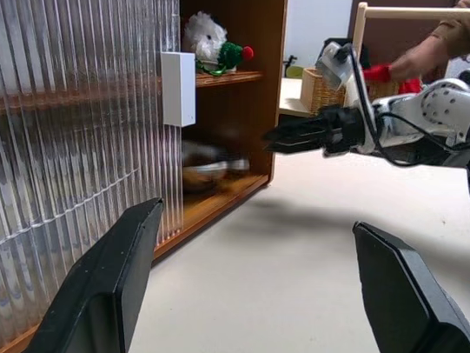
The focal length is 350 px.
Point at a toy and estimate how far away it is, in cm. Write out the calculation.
Position in the image: (218, 55)
Edges: (185, 27), (235, 66)
Apparent size = √((235 − 185)² + (66 − 27)²) = 63 px
True size ≈ 6.8 cm
Depth = focal length × true size / apparent size = 350 × 6.8 / 63 = 37.8 cm
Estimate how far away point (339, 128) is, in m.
0.40
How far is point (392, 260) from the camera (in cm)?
8.7
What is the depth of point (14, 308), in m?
0.22
